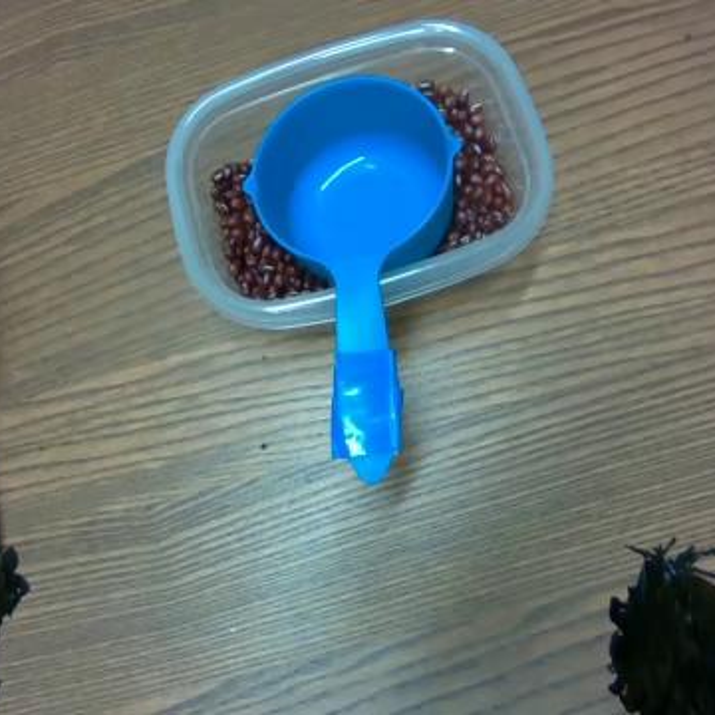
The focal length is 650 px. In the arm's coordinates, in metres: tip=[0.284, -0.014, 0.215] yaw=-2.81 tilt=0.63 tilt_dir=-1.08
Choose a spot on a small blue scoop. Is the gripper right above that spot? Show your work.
Small blue scoop: pixel (350, 181)
Where the gripper would land: (374, 514)
Error right in the image ≈ -0.008 m
Error up in the image ≈ 0.160 m
Image right, in the arm's axes = (cos(yaw), sin(yaw)) = (cos(-2.81), sin(-2.81)) = (-0.946, -0.326)
Image up, in the arm's axes = (-sin(yaw), cos(yaw)) = (0.326, -0.946)
Move = error right × image right + error up × image up = -0.008 × (-0.946, -0.326) + 0.160 × (0.326, -0.946) = (0.060, -0.149) m
Target = tip + move = (0.284, -0.014) + (0.060, -0.149) = (0.344, -0.163) m
Distance to move = √(0.060² + (-0.149)²) = 0.161 m
Lined up (within 0.02 m)? 0.161 ≥ 0.02, so no
